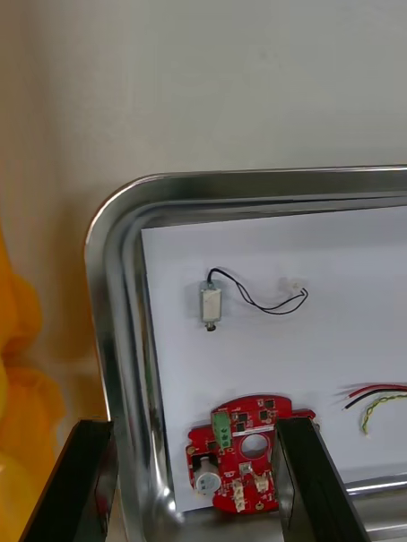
Is the board at (244, 456) or the spot at (211, 274) the nearer one? Answer: the spot at (211, 274)
How much distance lies between the board at (244, 456) and the spot at (255, 104), point to point, in inches? No need to be exact. Answer: 9 inches
camera to the spot at (245, 532) distance pls
(Unit: inches) No need to be exact. Answer: 10 inches
What's the z-distance of the spot at (122, 98) from the camera, in inches? No need to be exact. Answer: 6 inches
